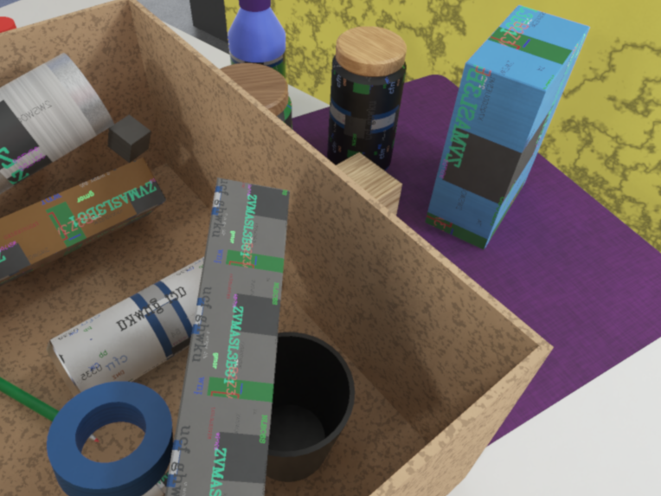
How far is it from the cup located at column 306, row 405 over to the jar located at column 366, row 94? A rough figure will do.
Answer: 26 cm
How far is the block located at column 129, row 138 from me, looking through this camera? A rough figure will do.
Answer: 41 cm
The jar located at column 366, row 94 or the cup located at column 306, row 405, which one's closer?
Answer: the cup
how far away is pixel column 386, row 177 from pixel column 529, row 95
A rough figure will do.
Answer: 14 cm
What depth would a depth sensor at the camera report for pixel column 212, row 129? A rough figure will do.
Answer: 43 cm
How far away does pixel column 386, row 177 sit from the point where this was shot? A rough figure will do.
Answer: 49 cm
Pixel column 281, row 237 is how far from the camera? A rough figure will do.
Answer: 27 cm
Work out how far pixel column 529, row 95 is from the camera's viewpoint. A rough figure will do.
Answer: 39 cm
